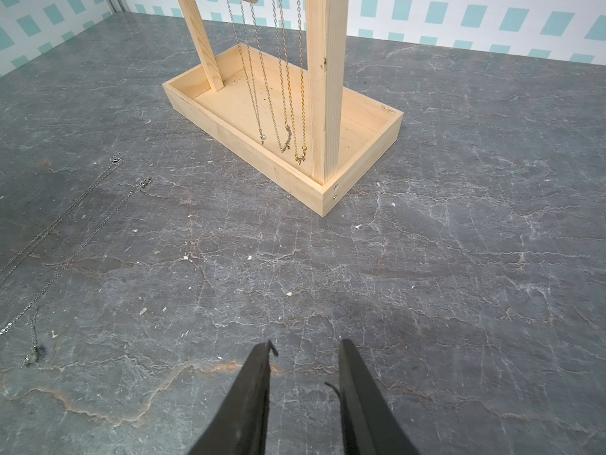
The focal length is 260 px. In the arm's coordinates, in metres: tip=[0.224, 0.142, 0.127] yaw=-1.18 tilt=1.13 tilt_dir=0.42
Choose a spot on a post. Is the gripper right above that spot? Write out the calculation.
Post: at (323, 66)
Going straight down, the gripper lands at: (314, 399)
Offset right in the picture: about 0.013 m
Offset up in the picture: about 0.166 m
Picture right, in the arm's axes = (cos(yaw), sin(yaw)) = (cos(-1.18), sin(-1.18)) = (0.381, -0.925)
Picture up, in the arm's axes = (-sin(yaw), cos(yaw)) = (0.925, 0.381)
Move = offset right * picture right + offset up * picture up = 0.013 * (0.381, -0.925) + 0.166 * (0.925, 0.381) = (0.159, 0.051) m
Goal = tip + move = (0.224, 0.142) + (0.159, 0.051) = (0.383, 0.193) m
Length of the move = sqrt(0.159^2 + 0.051^2) = 0.167 m
Lined up (within 0.02 m)? 0.167 >= 0.02, so no
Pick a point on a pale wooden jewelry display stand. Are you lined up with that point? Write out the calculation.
Pale wooden jewelry display stand: at (353, 125)
Going straight down, the gripper lands at: (314, 399)
Offset right in the picture: about 0.061 m
Offset up in the picture: about 0.295 m
Picture right, in the arm's axes = (cos(yaw), sin(yaw)) = (cos(-1.18), sin(-1.18)) = (0.381, -0.925)
Picture up, in the arm's axes = (-sin(yaw), cos(yaw)) = (0.925, 0.381)
Move = offset right * picture right + offset up * picture up = 0.061 * (0.381, -0.925) + 0.295 * (0.925, 0.381) = (0.296, 0.056) m
Goal = tip + move = (0.224, 0.142) + (0.296, 0.056) = (0.520, 0.198) m
Length of the move = sqrt(0.296^2 + 0.056^2) = 0.301 m
Lined up (within 0.02 m)? 0.301 >= 0.02, so no
